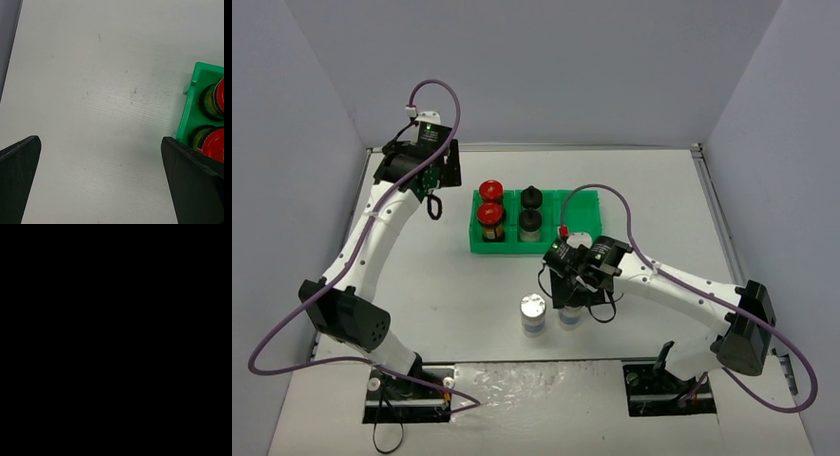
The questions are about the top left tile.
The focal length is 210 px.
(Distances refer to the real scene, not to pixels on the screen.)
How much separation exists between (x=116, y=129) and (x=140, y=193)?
13.2cm

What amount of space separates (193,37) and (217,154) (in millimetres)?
241

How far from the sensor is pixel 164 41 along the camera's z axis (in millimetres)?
410

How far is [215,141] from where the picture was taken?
0.846ft

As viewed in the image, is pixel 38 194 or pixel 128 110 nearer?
pixel 128 110

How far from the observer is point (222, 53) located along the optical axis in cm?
38.9

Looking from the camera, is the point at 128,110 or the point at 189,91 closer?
the point at 189,91

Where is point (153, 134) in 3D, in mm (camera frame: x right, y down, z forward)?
(79, 43, 406)

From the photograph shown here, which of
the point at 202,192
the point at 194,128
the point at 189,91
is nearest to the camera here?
the point at 202,192

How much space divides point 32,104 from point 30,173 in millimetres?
351

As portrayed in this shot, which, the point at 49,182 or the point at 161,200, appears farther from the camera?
the point at 49,182

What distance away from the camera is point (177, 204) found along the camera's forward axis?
118mm

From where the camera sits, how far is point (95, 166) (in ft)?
1.390

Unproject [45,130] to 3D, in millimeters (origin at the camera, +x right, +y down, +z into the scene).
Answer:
(-140, 39, 447)

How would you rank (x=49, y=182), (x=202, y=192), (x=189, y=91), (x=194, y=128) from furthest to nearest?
(x=49, y=182) > (x=194, y=128) > (x=189, y=91) > (x=202, y=192)

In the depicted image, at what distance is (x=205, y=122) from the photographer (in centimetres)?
37.7

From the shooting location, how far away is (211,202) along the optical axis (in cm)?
7.8

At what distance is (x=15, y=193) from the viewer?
0.360ft

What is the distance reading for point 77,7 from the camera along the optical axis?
1.465 feet

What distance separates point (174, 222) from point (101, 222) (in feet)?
0.463

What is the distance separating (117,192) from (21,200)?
321mm

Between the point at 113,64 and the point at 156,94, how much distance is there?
105 mm

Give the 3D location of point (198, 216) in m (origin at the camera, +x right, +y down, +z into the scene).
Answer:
(0.037, 0.045, 0.090)
